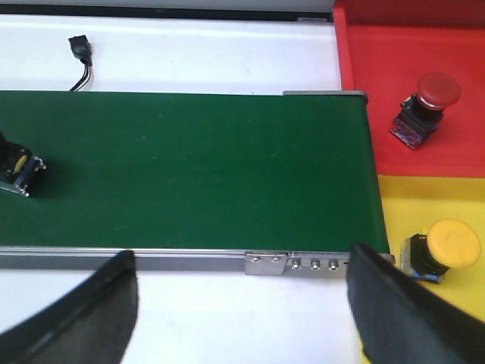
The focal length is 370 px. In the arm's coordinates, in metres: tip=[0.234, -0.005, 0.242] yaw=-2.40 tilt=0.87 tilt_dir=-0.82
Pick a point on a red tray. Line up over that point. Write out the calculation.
Red tray: pixel (392, 42)
Going straight down, the gripper lands at: (254, 345)
Gap right in the image ≈ 0.184 m
Gap up in the image ≈ 0.343 m
Image right, in the arm's axes = (cos(yaw), sin(yaw)) = (cos(-2.40), sin(-2.40)) = (-0.737, -0.675)
Image up, in the arm's axes = (-sin(yaw), cos(yaw)) = (0.675, -0.737)
Move = gap right × image right + gap up × image up = 0.184 × (-0.737, -0.675) + 0.343 × (0.675, -0.737) = (0.096, -0.377) m
Target = tip + move = (0.234, -0.005) + (0.096, -0.377) = (0.330, -0.382) m
Length of the move = √(0.096² + (-0.377)²) = 0.389 m
Lined up before the move (within 0.02 m)? 0.389 ≥ 0.02, so no
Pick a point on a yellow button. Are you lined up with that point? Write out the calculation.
Yellow button: pixel (453, 244)
Going straight down, the gripper lands at: (254, 345)
Gap right in the image ≈ 0.148 m
Gap up in the image ≈ 0.060 m
Image right, in the arm's axes = (cos(yaw), sin(yaw)) = (cos(-2.40), sin(-2.40)) = (-0.737, -0.675)
Image up, in the arm's axes = (-sin(yaw), cos(yaw)) = (0.675, -0.737)
Move = gap right × image right + gap up × image up = 0.148 × (-0.737, -0.675) + 0.060 × (0.675, -0.737) = (-0.069, -0.144) m
Target = tip + move = (0.234, -0.005) + (-0.069, -0.144) = (0.165, -0.149) m
Length of the move = √((-0.069)² + (-0.144)²) = 0.160 m
Lined up (within 0.02 m)? 0.160 ≥ 0.02, so no
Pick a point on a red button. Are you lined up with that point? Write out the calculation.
Red button: pixel (438, 89)
Going straight down, the gripper lands at: (254, 345)
Gap right in the image ≈ 0.174 m
Gap up in the image ≈ 0.204 m
Image right, in the arm's axes = (cos(yaw), sin(yaw)) = (cos(-2.40), sin(-2.40)) = (-0.737, -0.675)
Image up, in the arm's axes = (-sin(yaw), cos(yaw)) = (0.675, -0.737)
Move = gap right × image right + gap up × image up = 0.174 × (-0.737, -0.675) + 0.204 × (0.675, -0.737) = (0.009, -0.268) m
Target = tip + move = (0.234, -0.005) + (0.009, -0.268) = (0.243, -0.273) m
Length of the move = √(0.009² + (-0.268)²) = 0.268 m
Lined up (within 0.02 m)? 0.268 ≥ 0.02, so no
